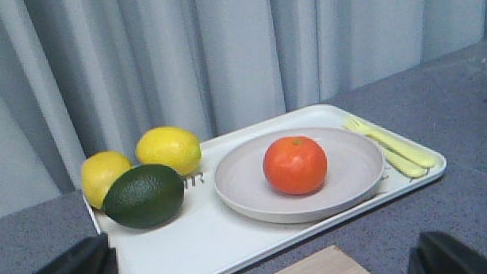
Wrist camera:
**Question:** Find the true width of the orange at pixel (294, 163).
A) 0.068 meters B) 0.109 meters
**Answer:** A) 0.068 meters

